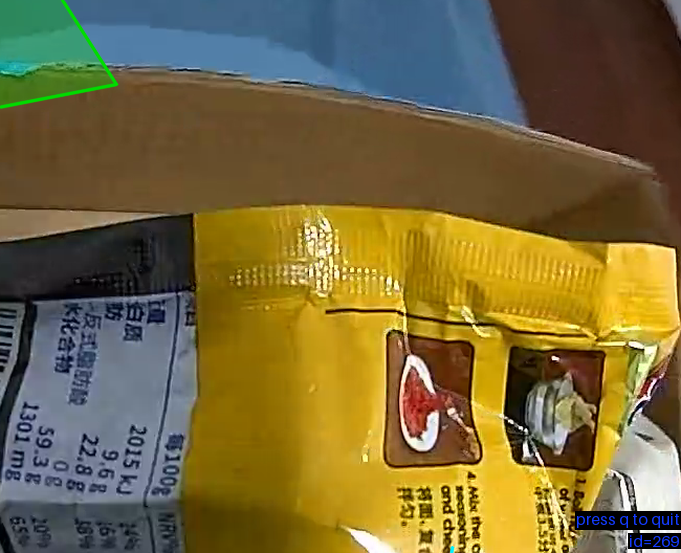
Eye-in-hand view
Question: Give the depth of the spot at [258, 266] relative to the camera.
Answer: Roughly 7.3 centimeters

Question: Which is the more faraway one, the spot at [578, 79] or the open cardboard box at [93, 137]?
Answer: The spot at [578, 79]

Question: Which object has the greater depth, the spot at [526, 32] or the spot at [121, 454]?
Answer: The spot at [526, 32]

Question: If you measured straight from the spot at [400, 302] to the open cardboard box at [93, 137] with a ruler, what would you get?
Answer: Roughly 15.6 centimeters

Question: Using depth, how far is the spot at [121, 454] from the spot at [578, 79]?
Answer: Roughly 168.8 centimeters

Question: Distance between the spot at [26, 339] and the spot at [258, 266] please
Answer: Roughly 2.9 centimeters

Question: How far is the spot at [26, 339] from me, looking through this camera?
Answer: Roughly 7.0 centimeters

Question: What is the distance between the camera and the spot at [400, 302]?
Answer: Roughly 7.7 centimeters

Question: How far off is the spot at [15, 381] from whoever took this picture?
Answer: Roughly 6.7 centimeters

